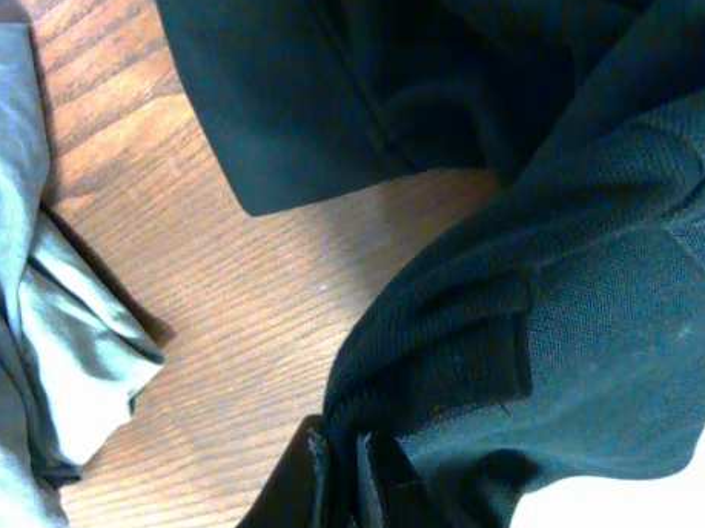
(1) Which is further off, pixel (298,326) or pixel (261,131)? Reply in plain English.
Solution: Looks like pixel (298,326).
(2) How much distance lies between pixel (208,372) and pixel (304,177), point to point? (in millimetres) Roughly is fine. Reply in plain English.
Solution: Somewhere around 107 mm.
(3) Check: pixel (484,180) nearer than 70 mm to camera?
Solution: nope
